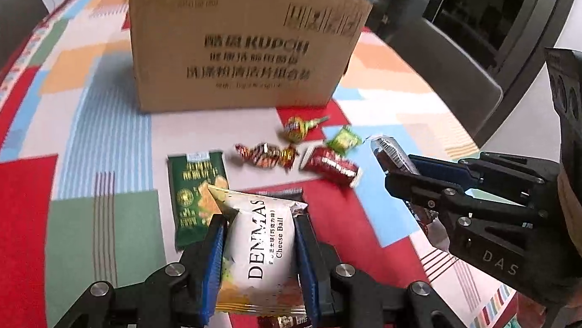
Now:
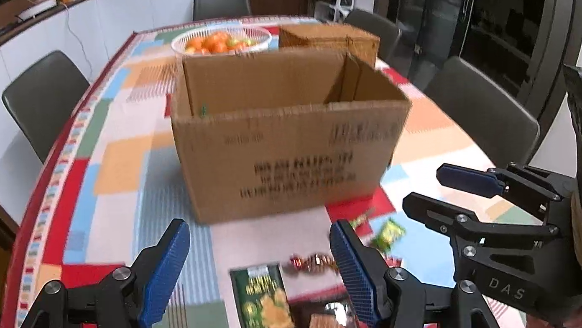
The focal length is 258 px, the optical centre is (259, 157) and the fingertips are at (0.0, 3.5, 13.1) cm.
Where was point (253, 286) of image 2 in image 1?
[191, 172]
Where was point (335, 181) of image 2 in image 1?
[288, 74]
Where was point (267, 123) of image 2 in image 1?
out of view
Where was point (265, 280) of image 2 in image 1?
[205, 166]
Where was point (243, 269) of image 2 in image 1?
[182, 155]
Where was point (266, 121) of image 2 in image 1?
out of view
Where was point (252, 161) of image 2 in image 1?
[204, 31]
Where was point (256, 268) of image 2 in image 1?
[197, 154]
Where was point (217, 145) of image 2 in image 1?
[169, 8]
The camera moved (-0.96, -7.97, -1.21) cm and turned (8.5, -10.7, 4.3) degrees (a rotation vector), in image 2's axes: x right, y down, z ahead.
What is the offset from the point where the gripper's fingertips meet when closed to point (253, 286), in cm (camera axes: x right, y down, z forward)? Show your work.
Match in image 1: (191, 172)
Lens distortion: too large to triangulate
Depth ≈ 23.3 cm
Right of the camera ≈ -0.6 cm
Down from the camera ≈ 12.9 cm
From the fingertips = (right, down, depth) - fingertips = (-0.6, 12.9, 23.3) - (0.0, 3.5, 13.1) = (-0.6, 9.4, 10.2) cm
Would the fingertips close on that exact spot? no
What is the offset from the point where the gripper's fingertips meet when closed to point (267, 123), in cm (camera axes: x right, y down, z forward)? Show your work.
Match in image 1: out of view, so can't triangulate
Depth ≈ 20.7 cm
Right of the camera = (x - centre x) × depth / focal length = (267 - 259) × 20.7 / 258 = 0.6 cm
Down from the camera = (y - centre y) × depth / focal length = (123 - 157) × 20.7 / 258 = -2.7 cm
From the fingertips = (right, down, depth) - fingertips = (0.6, -2.7, 20.7) - (0.0, 3.5, 13.1) = (0.6, -6.2, 7.6) cm
Would the fingertips close on that exact spot? no
